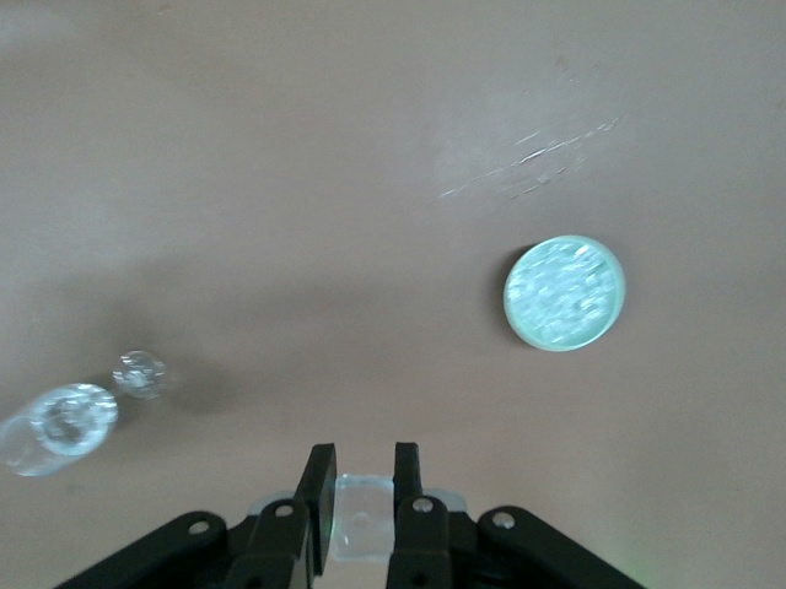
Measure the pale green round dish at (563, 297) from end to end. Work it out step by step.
Physical size ≈ 13.9 cm
Opposite edges: (504, 293), (624, 293)
Size in the image = 624 - 504 = 120 px
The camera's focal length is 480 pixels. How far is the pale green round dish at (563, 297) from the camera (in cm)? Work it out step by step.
Distance = focal length * physical size / size in the image = 480 * 13.9 / 120 = 55.6 cm
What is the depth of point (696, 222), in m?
0.587
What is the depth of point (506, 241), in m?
0.599
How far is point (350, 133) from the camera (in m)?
0.582
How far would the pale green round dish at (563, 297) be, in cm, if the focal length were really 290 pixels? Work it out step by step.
Distance = focal length * physical size / size in the image = 290 * 13.9 / 120 = 33.6 cm
